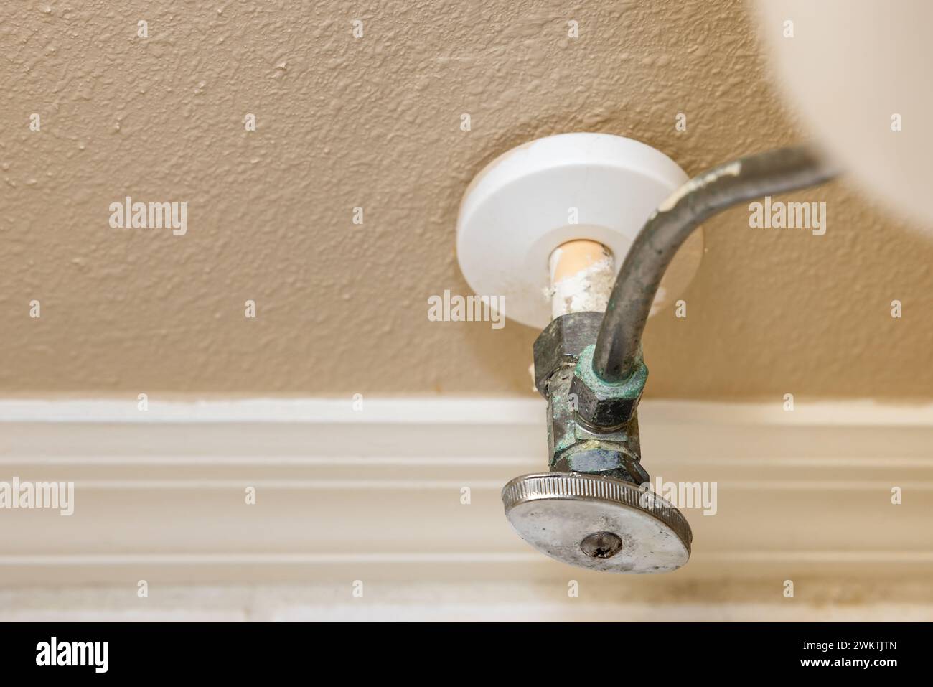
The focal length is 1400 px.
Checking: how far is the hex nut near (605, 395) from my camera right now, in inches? approx. 14 inches
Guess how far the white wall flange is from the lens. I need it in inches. approx. 16 inches
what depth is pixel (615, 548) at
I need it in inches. approx. 14 inches
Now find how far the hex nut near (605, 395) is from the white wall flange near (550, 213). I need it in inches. approx. 3 inches
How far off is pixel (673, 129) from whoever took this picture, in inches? approx. 16 inches
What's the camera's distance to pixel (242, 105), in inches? approx. 16 inches
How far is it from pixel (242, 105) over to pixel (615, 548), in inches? approx. 7 inches
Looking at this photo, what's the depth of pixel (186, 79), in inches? approx. 16 inches
